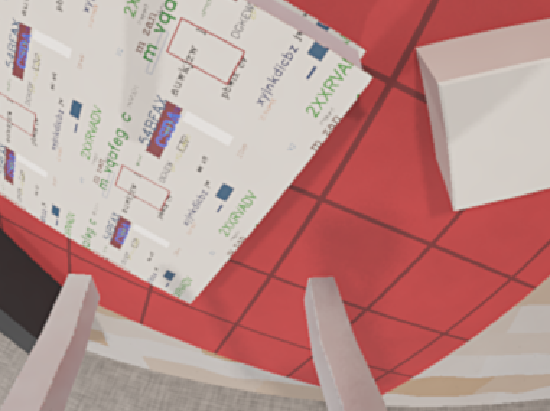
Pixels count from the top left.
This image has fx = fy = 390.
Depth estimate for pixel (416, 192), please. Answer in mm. It's 157 mm away.
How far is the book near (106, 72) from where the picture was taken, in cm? Maybe 11.2 cm.
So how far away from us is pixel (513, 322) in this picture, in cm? The depth is 21.2 cm.
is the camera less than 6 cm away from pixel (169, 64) no
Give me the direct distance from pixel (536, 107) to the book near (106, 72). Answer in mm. Around 134 mm.
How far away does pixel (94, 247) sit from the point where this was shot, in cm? 17.3 cm, roughly.
